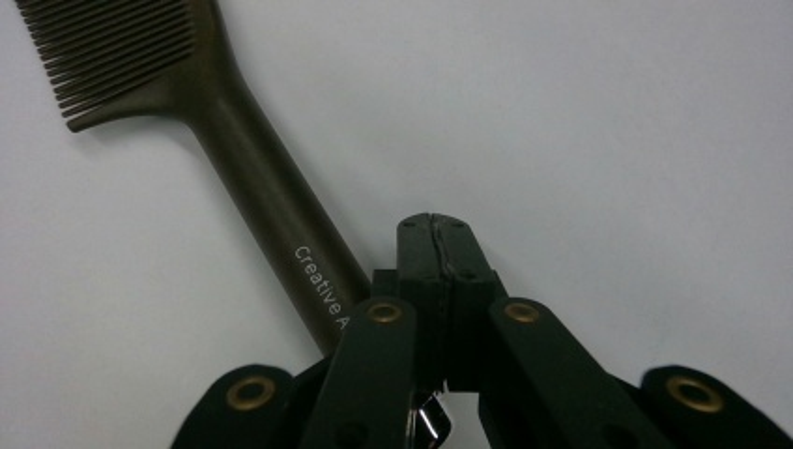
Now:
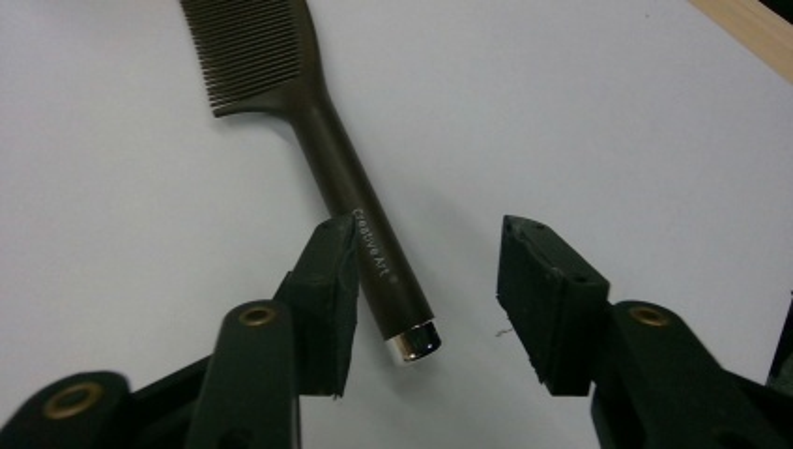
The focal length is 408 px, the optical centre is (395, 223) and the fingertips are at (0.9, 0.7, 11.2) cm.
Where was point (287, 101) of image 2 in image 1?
[179, 95]
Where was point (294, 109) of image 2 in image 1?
[191, 105]
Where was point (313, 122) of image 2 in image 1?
[222, 121]
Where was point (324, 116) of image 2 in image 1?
[238, 110]
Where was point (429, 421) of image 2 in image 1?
out of view
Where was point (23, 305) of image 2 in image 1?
out of view
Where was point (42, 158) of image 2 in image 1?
out of view
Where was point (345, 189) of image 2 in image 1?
[282, 216]
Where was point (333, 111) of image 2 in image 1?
[251, 100]
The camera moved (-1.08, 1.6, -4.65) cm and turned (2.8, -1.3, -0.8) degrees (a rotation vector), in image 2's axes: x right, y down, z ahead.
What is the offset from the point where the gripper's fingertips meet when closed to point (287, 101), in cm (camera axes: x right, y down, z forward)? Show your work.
Match in image 1: (179, 95)
Lens distortion: small
Without the rotation = (179, 95) rotated by (-2.8, 1.3, 0.8) degrees = (195, 115)
Parallax in x = 195 − 287 = -92 px
Pixels from centre = 195 − 395 = -200 px
Depth = (focal length × move right − pixels from centre × move ahead) ÷ parallax = (408 × (-1.08) − (-200) × (-4.65)) ÷ (-92) = (-440.64 − 930) ÷ (-92) = -1370.64 ÷ (-92) = 14.9 cm
Right of the camera = (x − centre x) × depth ÷ focal length = (287 − 395) × 14.9 ÷ 408 = -3.9 cm
Down from the camera = (y − centre y) × depth ÷ focal length = (101 − 223) × 14.9 ÷ 408 = -4.5 cm
Offset = (right, down, depth) − fingertips = (-3.9, -4.5, 14.9) − (0.9, 0.7, 11.2) = (-4.8, -5.2, 3.7) cm
Between the fingers? no
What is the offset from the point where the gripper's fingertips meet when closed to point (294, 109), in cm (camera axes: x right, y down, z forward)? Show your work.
Match in image 1: (191, 105)
Lens distortion: small
Without the rotation = (191, 105) rotated by (-2.8, 1.3, 0.8) degrees = (206, 125)
Parallax in x = 206 − 294 = -88 px
Pixels from centre = 206 − 395 = -189 px
Depth = (focal length × move right − pixels from centre × move ahead) ÷ parallax = (408 × (-1.08) − (-189) × (-4.65)) ÷ (-88) = (-440.64 − 878.85) ÷ (-88) = -1319.49 ÷ (-88) = 15.0 cm
Right of the camera = (x − centre x) × depth ÷ focal length = (294 − 395) × 15.0 ÷ 408 = -3.7 cm
Down from the camera = (y − centre y) × depth ÷ focal length = (109 − 223) × 15.0 ÷ 408 = -4.2 cm
Offset = (right, down, depth) − fingertips = (-3.7, -4.2, 15.0) − (0.9, 0.7, 11.2) = (-4.6, -4.9, 3.8) cm
Between the fingers? no
